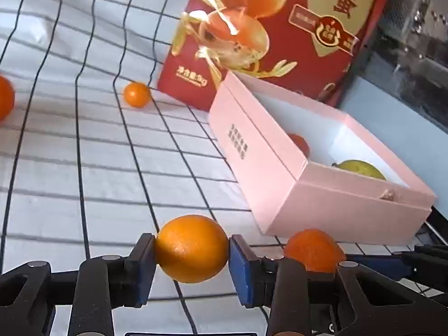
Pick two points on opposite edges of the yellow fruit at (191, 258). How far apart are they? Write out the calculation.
Real size ≈ 3.0 cm
Opposite edges: (191, 215), (191, 282)
Size in the image = 282 - 215 = 67 px
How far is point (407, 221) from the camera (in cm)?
28.5
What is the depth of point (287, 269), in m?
0.09
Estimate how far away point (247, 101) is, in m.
0.32
